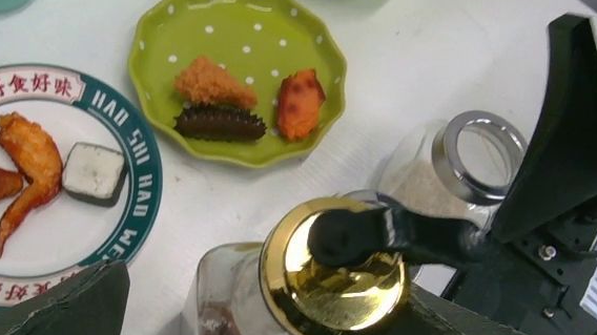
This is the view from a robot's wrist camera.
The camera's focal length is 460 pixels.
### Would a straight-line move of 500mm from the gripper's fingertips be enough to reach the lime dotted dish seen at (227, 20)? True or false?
true

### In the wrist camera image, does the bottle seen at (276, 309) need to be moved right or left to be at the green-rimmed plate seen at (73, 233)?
left

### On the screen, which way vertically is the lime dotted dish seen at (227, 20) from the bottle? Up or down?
up

